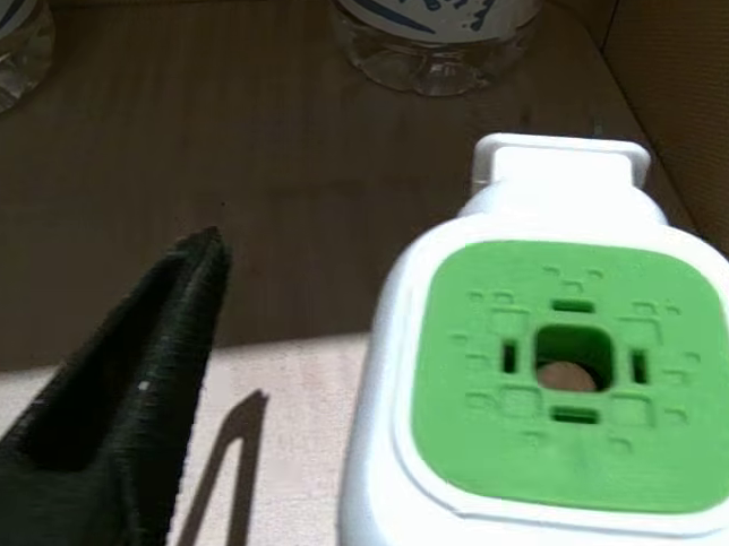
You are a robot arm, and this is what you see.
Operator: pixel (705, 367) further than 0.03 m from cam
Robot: yes
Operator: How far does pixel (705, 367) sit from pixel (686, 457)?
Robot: about 0.011 m
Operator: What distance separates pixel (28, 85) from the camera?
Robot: about 0.226 m
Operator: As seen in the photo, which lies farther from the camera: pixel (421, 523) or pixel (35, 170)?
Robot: pixel (35, 170)
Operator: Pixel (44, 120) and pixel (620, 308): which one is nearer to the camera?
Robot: pixel (620, 308)
